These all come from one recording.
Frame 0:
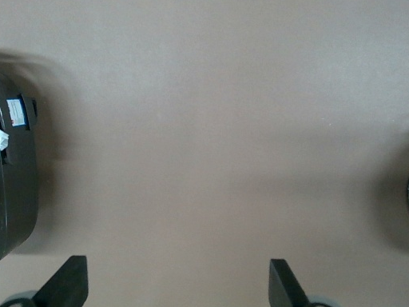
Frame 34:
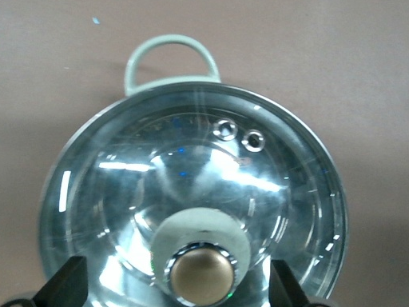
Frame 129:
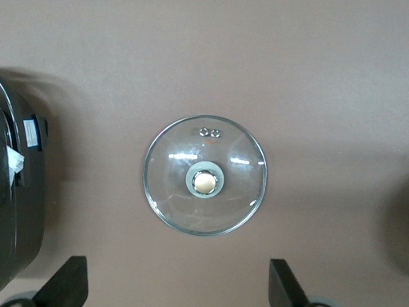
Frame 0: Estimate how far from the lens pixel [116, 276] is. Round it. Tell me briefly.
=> Approximately 66 cm.
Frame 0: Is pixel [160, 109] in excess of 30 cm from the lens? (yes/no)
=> Yes
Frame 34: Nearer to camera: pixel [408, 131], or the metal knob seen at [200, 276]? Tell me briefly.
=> The metal knob seen at [200, 276] is the nearer one.
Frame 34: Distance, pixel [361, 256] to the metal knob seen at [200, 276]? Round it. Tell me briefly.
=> roughly 30 cm
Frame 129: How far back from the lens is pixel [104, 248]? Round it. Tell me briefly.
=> Its depth is about 62 cm.
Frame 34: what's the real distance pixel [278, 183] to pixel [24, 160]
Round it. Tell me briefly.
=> About 28 cm.
